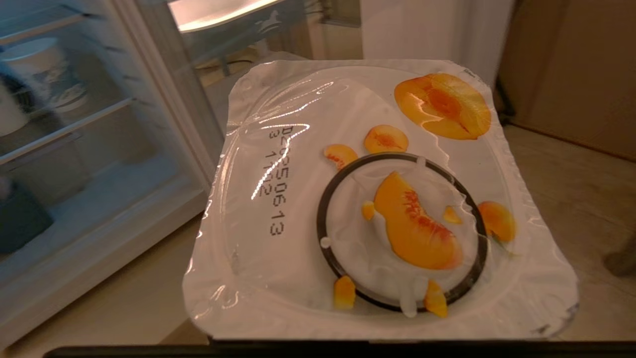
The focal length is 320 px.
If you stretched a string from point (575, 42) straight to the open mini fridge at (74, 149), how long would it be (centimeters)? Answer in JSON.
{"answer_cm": 176.7}
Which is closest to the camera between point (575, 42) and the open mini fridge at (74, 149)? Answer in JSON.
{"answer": "open mini fridge at (74, 149)"}
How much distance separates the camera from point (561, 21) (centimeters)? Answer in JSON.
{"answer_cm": 136.2}
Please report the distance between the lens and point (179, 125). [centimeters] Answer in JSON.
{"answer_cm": 39.8}
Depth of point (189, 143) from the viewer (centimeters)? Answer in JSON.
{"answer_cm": 41.8}
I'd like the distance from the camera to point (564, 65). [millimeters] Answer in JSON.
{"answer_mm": 1418}
